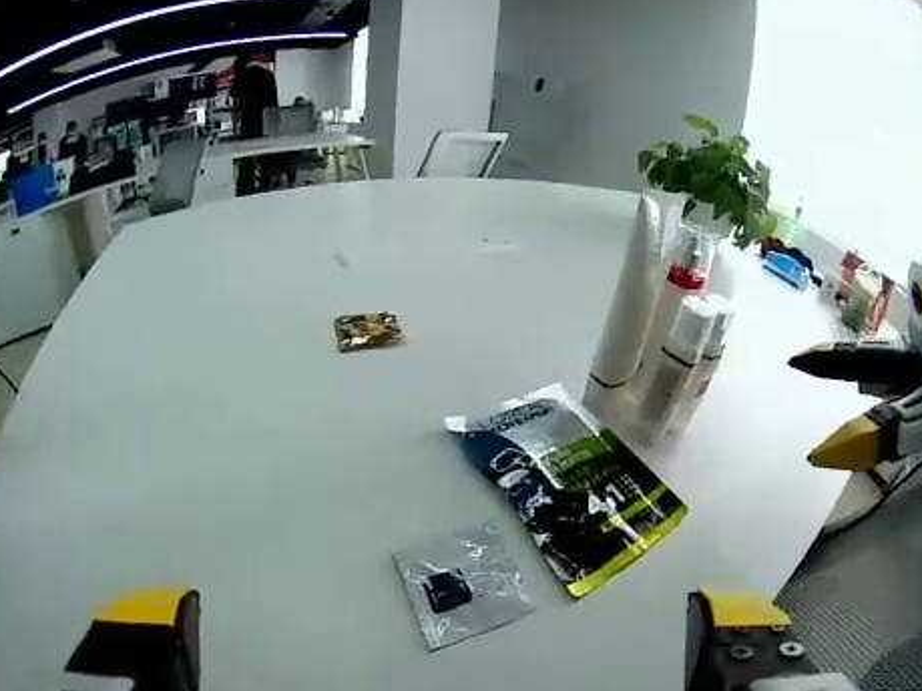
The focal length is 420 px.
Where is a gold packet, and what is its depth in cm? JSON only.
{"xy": [358, 332], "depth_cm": 41.0}
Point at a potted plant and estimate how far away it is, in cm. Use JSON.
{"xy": [726, 185], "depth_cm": 68.1}
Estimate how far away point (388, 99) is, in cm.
226.3
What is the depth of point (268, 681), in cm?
16.8
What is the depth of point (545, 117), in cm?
265.2
